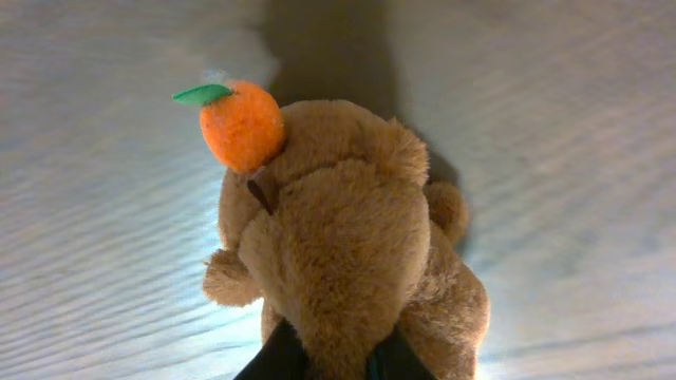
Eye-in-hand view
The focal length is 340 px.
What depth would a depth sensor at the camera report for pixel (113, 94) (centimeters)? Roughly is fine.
12 centimetres.
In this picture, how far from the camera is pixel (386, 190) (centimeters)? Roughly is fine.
8 centimetres.
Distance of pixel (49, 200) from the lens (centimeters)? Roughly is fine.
14 centimetres.
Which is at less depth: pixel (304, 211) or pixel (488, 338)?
Pixel (304, 211).
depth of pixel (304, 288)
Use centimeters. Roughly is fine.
7 centimetres.
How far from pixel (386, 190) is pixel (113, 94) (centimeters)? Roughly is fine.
11 centimetres.
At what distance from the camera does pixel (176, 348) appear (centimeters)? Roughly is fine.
18 centimetres.
